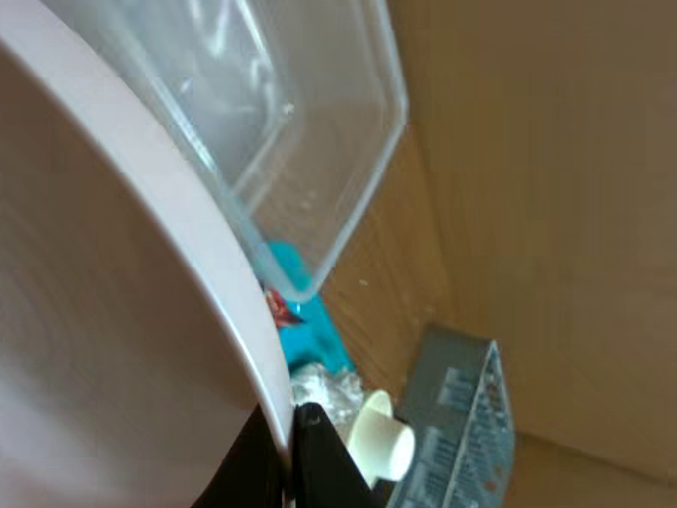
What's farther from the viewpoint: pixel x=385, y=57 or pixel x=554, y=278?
Pixel x=554, y=278
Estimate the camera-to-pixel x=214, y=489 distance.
2 inches
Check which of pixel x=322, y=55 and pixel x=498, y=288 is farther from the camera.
Pixel x=498, y=288
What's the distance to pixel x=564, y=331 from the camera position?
34 inches
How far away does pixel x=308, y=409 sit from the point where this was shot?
3 inches
